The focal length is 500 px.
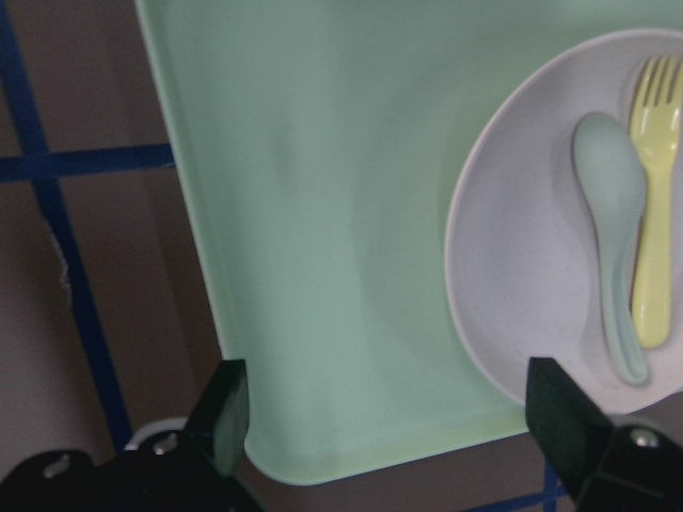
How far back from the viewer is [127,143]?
211 millimetres

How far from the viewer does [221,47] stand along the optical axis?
0.689 ft

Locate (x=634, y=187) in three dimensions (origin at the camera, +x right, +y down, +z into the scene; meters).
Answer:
(0.144, -0.034, 0.252)

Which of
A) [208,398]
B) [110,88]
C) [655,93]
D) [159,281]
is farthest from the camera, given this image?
[655,93]

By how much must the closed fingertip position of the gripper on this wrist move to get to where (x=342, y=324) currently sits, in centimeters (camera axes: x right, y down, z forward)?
(-1.6, -0.3, 9.5)

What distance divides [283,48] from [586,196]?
161 mm

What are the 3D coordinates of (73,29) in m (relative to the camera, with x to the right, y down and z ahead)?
(-0.109, -0.089, 0.196)

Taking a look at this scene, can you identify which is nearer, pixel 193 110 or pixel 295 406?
pixel 193 110

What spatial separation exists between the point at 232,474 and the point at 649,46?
0.247 meters

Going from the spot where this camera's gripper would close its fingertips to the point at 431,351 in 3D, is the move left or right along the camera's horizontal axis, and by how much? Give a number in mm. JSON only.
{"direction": "right", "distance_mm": 33}

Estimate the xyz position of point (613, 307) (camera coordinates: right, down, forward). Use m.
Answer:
(0.149, 0.030, 0.283)

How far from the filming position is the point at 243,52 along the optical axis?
0.698 feet

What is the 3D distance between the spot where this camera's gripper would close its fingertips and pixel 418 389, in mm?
123

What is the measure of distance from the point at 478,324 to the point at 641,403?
126 millimetres

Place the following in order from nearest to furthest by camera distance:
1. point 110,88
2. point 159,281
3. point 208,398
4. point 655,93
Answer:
1. point 208,398
2. point 110,88
3. point 159,281
4. point 655,93

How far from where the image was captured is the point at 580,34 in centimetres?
24.5

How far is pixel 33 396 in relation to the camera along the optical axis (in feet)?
0.747

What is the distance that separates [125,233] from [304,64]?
10.8 centimetres

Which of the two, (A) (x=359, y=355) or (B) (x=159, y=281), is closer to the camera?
(B) (x=159, y=281)

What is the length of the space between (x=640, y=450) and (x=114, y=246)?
0.206 metres

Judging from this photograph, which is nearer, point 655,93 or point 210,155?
point 210,155

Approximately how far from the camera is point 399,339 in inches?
10.39

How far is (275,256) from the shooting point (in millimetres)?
237

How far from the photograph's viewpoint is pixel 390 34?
224mm

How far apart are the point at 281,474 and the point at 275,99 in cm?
18.8

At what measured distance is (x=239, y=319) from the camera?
0.790 feet

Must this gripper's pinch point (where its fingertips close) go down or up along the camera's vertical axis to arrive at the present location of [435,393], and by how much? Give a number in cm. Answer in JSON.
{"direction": "down", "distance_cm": 3.8}
